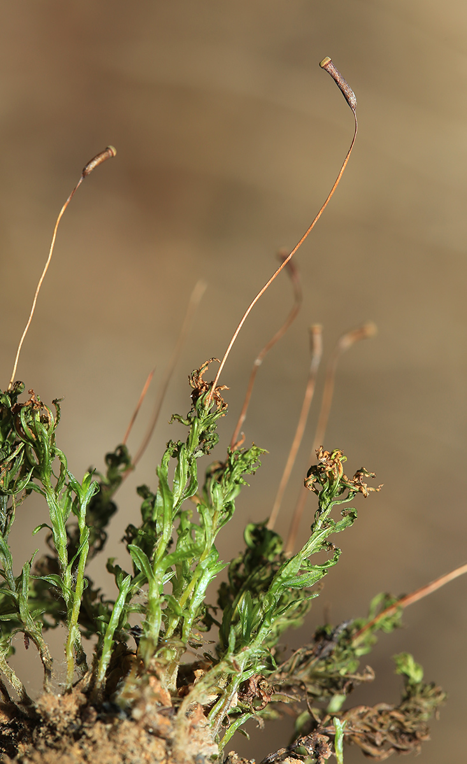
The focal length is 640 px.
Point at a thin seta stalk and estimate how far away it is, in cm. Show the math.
Location: (310, 228)
Edges: (209, 405), (350, 87)
Apparent size = sqrt((350 - 209)**2 + (405 - 87)**2) = 348 px
True size ~ 1.4 cm
Distance = focal length * true size / apparent size = 640 * 1.4 / 348 = 2.6 cm
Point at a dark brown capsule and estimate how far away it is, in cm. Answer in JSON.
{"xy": [340, 83], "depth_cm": 2.7}
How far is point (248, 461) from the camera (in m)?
0.025
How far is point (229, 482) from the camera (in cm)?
2.5
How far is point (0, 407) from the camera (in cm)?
2.6
